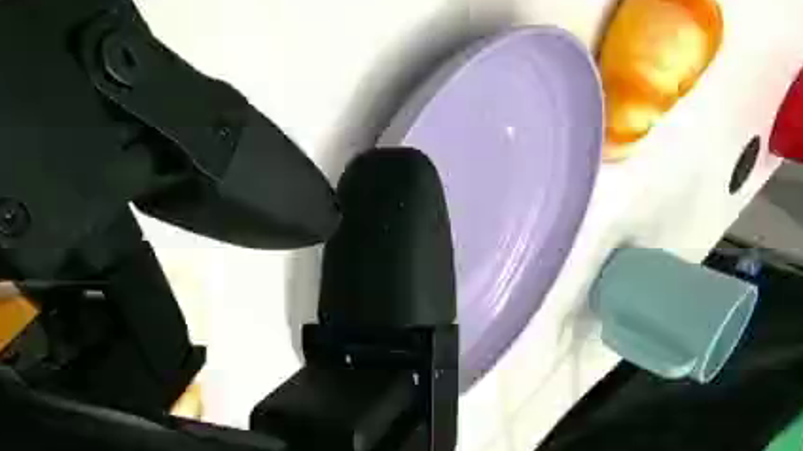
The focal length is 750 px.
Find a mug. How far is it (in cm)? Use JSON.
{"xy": [675, 317], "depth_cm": 51.1}
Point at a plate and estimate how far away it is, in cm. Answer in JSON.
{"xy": [510, 118], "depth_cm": 36.1}
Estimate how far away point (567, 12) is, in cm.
36.6
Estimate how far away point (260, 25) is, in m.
0.24
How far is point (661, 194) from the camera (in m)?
0.58
